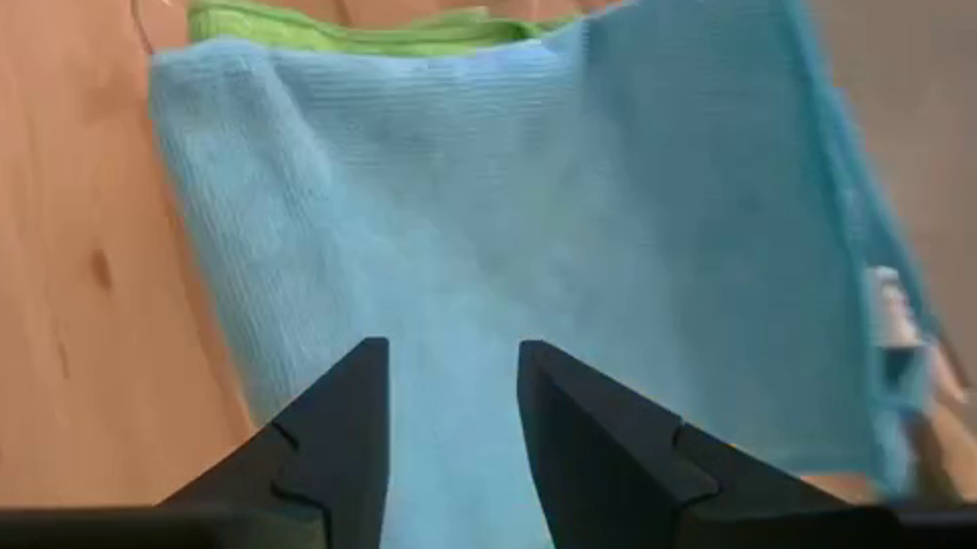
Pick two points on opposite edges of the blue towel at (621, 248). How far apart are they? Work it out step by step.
True size ≈ 16.7 cm
Opposite edges: (239, 363), (870, 174)
Apparent size = √((870 − 239)² + (363 − 174)²) = 659 px
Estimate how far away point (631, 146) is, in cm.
20.5
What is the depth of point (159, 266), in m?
0.291
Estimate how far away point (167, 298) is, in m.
0.290
